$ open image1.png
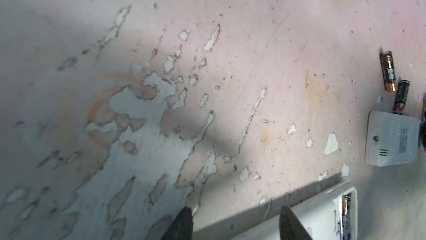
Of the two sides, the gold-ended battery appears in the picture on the right.
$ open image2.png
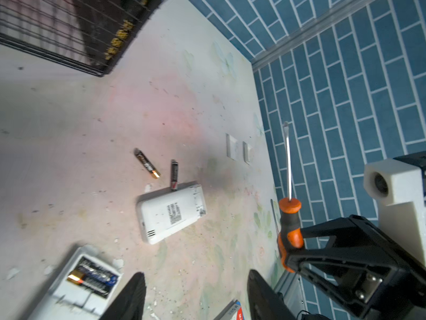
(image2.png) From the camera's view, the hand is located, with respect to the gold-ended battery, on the right.
